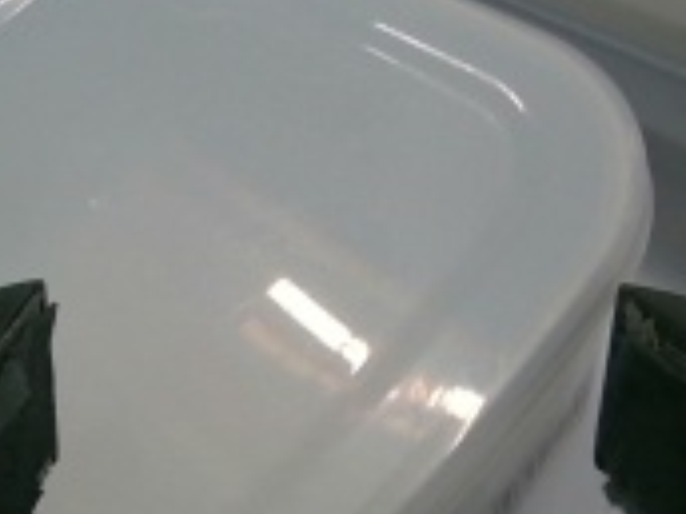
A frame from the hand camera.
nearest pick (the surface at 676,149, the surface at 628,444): The surface at 628,444.
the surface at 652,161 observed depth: 19 cm.
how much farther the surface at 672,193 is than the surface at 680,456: 10 cm.
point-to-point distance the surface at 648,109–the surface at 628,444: 12 cm.
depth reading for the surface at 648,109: 19 cm.
